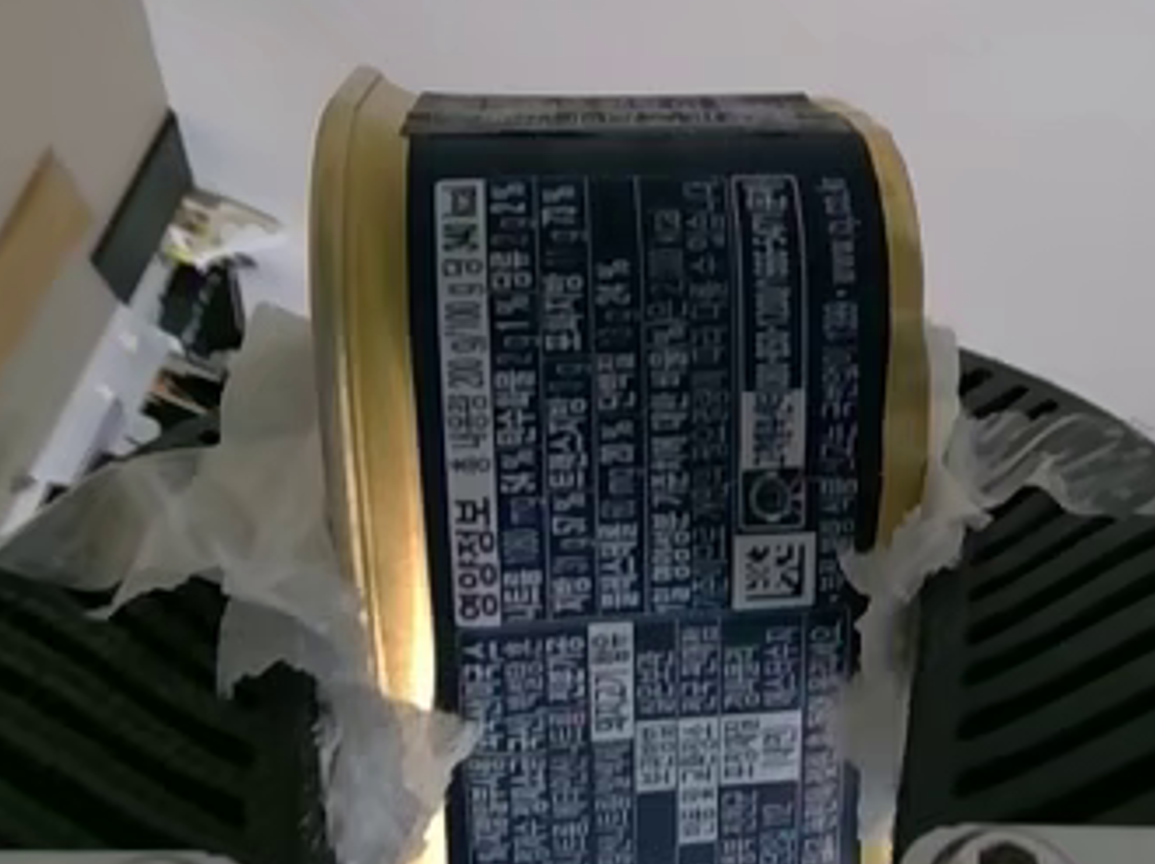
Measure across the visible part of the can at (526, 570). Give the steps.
Physical span ~ 3.7 cm
Opposite edges: (354, 580), (840, 552)
Span in pixels = sqrt((840 - 354)**2 + (580 - 552)**2) = 487 px
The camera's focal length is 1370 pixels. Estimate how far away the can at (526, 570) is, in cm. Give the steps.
Distance from the camera = focal length * physical span / span in pixels = 1370 * 3.7 / 487 = 10.4 cm
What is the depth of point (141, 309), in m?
1.738
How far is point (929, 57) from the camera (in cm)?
84.4
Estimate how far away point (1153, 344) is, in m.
1.058
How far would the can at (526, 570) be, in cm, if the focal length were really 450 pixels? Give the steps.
Distance from the camera = focal length * physical span / span in pixels = 450 * 3.7 / 487 = 3.4 cm
